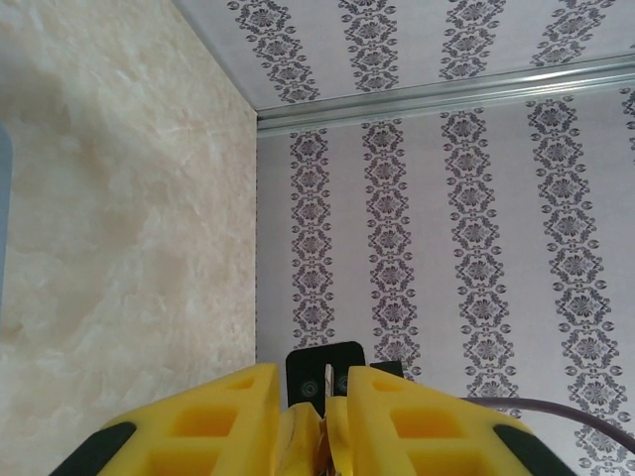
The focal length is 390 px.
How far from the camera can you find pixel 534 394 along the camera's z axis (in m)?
0.554

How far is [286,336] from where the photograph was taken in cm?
65.2

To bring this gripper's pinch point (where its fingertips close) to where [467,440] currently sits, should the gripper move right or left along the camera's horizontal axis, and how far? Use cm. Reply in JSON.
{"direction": "right", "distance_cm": 2.3}

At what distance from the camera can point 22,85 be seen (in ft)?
0.785

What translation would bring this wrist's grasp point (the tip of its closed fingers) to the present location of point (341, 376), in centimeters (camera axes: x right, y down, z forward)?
(1.5, 3.3, 10.2)

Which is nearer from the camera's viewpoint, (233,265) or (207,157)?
(207,157)

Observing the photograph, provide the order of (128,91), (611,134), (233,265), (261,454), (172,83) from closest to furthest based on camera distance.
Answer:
(261,454)
(128,91)
(172,83)
(233,265)
(611,134)

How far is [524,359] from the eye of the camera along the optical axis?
1.855 feet

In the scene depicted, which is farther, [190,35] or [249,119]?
[249,119]

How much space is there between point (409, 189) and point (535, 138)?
0.700 feet

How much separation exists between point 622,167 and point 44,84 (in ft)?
2.379

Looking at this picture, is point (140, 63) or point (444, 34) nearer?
point (140, 63)

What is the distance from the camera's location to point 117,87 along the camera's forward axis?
324mm

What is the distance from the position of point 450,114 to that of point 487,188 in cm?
14.4

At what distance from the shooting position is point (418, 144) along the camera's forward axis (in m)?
0.666

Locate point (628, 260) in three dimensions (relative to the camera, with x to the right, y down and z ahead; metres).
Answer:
(0.460, 0.028, 0.558)

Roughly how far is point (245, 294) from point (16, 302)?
13.61 inches

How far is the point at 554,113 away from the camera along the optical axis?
62.0cm

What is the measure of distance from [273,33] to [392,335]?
1.564 feet

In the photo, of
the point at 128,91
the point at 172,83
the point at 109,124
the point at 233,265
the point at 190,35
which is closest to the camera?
the point at 109,124

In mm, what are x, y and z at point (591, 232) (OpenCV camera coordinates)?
(419, -13, 576)

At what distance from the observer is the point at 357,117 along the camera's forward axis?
69.3 cm

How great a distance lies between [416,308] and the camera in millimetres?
616

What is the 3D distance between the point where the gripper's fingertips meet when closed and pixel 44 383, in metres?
0.228

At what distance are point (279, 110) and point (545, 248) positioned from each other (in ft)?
1.625

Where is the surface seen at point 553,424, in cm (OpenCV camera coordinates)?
(34.0, 25.8, 54.1)

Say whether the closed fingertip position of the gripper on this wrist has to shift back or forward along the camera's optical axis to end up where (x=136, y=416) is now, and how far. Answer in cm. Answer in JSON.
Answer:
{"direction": "back", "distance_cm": 2.8}
